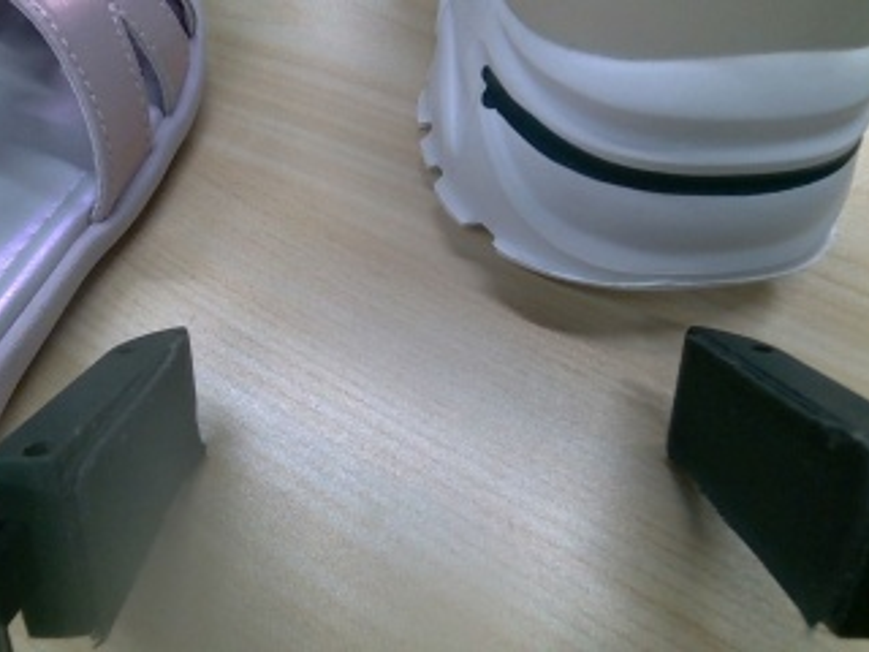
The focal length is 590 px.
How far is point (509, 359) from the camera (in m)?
0.110
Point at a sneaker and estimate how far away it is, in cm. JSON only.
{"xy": [653, 150], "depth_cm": 8.8}
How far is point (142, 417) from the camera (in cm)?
7.1
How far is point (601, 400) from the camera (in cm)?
10.6
